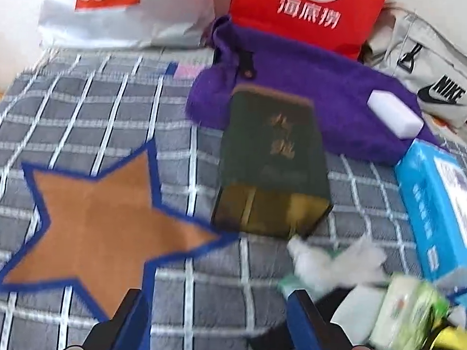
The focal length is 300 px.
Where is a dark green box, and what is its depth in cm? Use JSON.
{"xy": [271, 165], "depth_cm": 19.9}
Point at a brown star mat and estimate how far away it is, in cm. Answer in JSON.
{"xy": [106, 223], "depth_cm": 21.9}
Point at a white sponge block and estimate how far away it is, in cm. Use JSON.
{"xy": [396, 112], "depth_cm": 35.3}
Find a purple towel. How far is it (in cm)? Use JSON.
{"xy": [309, 88], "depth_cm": 37.8}
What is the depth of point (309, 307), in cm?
9.9
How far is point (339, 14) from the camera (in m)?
0.346
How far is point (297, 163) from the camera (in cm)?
20.5
